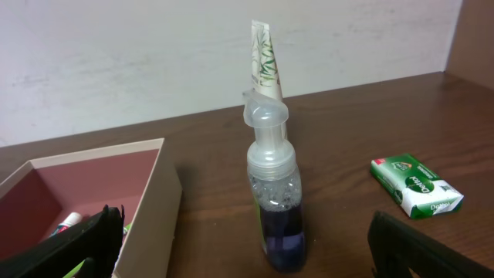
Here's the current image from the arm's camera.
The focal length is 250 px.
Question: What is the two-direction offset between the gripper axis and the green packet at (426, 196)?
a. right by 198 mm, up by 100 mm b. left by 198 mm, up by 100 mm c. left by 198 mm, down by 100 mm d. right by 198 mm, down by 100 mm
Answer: d. right by 198 mm, down by 100 mm

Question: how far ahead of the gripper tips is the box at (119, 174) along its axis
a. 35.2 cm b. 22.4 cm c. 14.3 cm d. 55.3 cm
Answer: b. 22.4 cm

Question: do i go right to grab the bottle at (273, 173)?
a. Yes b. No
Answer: a. Yes

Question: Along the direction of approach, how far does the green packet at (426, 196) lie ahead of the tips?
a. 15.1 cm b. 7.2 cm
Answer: a. 15.1 cm

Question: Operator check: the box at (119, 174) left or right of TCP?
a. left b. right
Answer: a. left

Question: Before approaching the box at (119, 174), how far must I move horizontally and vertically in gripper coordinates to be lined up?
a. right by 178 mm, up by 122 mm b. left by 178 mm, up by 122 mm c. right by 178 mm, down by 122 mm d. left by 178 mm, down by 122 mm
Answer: d. left by 178 mm, down by 122 mm

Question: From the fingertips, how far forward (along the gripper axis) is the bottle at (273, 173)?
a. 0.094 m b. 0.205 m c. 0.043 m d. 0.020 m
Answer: a. 0.094 m

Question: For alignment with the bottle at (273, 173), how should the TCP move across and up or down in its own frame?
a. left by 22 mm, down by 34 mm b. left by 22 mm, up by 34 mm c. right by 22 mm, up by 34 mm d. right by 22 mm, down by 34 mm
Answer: d. right by 22 mm, down by 34 mm

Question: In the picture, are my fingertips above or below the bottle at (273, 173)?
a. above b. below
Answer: b. below

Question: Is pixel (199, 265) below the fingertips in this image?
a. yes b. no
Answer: a. yes

